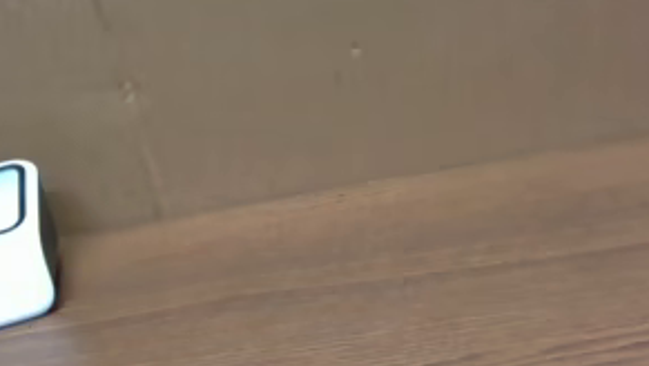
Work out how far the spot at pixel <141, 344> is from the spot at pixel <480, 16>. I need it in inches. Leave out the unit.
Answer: 13.9
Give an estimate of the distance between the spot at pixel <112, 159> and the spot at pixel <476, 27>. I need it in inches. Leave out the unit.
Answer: 12.7
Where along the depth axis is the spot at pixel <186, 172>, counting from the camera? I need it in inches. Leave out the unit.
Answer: 24.8
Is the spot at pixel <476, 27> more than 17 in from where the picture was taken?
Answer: yes
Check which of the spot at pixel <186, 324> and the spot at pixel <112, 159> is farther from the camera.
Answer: spot at pixel <112, 159>
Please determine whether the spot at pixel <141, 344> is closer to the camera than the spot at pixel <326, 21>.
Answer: yes
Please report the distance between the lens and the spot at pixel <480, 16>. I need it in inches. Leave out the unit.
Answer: 22.8
